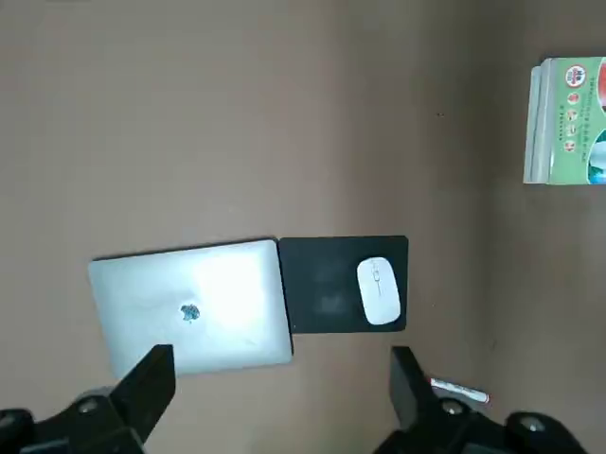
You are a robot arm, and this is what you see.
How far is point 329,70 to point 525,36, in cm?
29.3 centimeters.
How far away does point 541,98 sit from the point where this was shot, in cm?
52.3 centimeters.
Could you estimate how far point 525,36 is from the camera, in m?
0.537 meters.
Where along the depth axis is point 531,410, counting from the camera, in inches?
25.4 inches.
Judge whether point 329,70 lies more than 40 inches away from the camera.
No.
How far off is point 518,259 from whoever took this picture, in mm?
596 millimeters.
